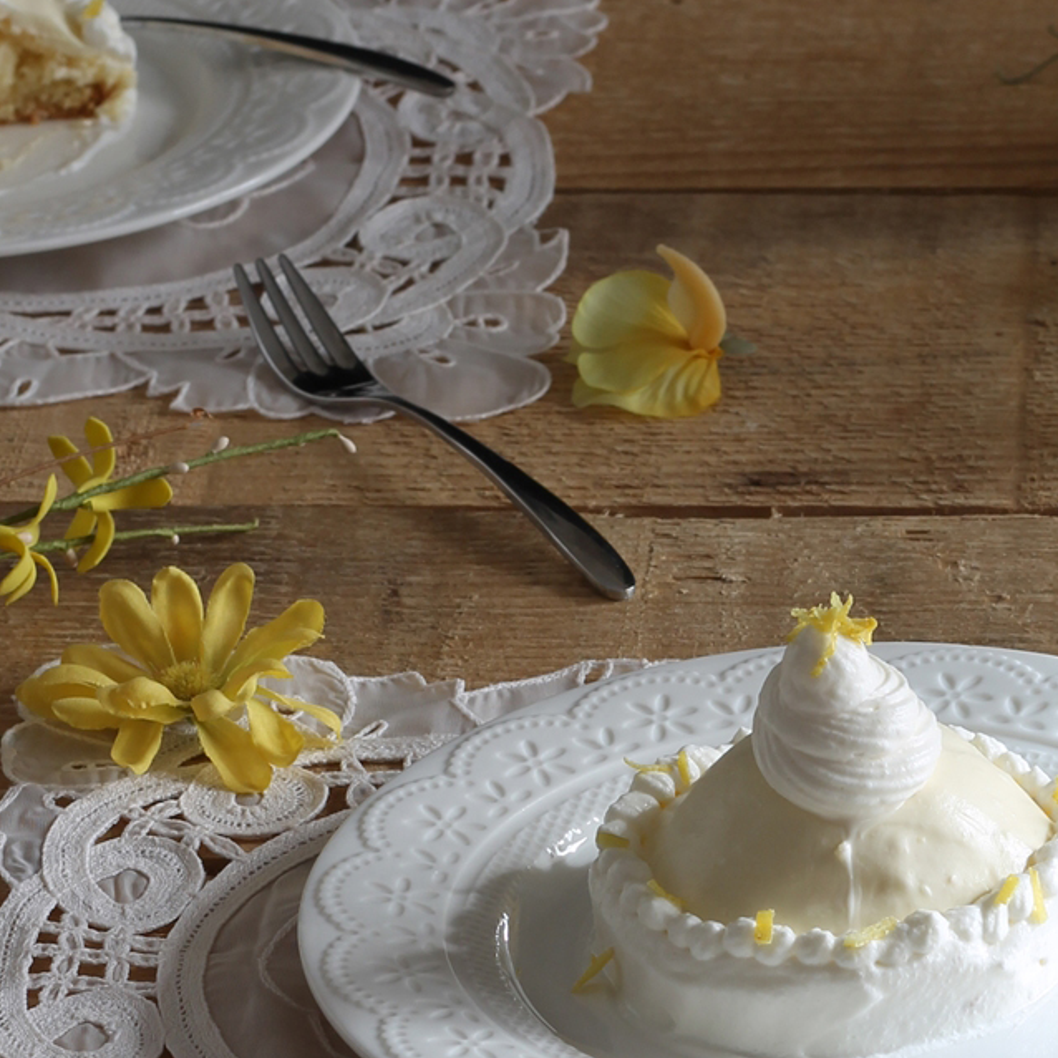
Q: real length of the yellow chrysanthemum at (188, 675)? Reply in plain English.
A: Taking its longest dimension, the yellow chrysanthemum at (188, 675) measures about 2.9 inches.
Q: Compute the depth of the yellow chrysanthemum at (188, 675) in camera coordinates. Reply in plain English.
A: The yellow chrysanthemum at (188, 675) lies at roughly 29.9 inches from the camera.
